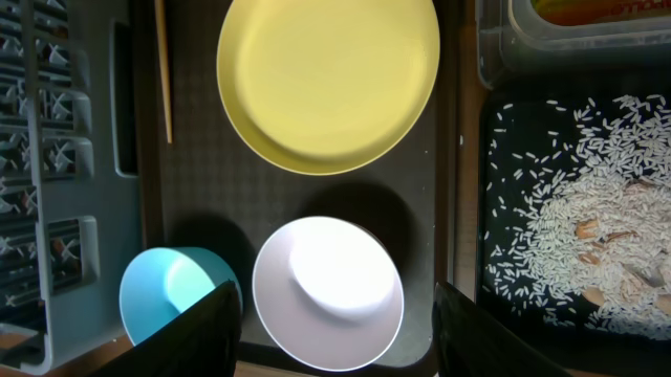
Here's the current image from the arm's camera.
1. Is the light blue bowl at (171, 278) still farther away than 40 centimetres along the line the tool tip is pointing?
No
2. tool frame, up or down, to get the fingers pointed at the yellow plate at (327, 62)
In the gripper frame, the vertical direction toward the yellow plate at (327, 62) is up.
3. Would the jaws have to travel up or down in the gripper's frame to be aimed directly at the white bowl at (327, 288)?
To aim directly at the white bowl at (327, 288), the end effector must shift, in its own frame, down.
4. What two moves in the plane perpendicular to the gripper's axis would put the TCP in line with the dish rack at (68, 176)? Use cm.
The sideways and vertical offset from the gripper's axis to the dish rack at (68, 176) is 22.5 centimetres left and 4.0 centimetres down.
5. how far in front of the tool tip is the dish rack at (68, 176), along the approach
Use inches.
Around 7.5 inches to go.
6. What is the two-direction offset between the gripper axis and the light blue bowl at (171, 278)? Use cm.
Move the gripper 16.8 centimetres left and 16.1 centimetres down.
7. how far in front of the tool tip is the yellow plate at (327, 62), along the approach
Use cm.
Close to 22.9 centimetres.
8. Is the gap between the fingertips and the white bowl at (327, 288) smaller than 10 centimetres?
No
